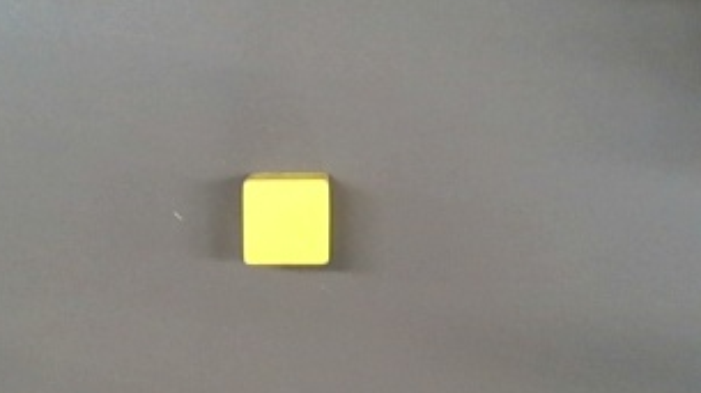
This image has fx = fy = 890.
**Question:** need width of the yellow block at <286, 205>
In centimeters, please.
**Answer:** 4.9 cm

**Question:** What distance is the yellow block at <286, 205> from the camera at? In centimeters, please.
**Answer:** 51.2 cm

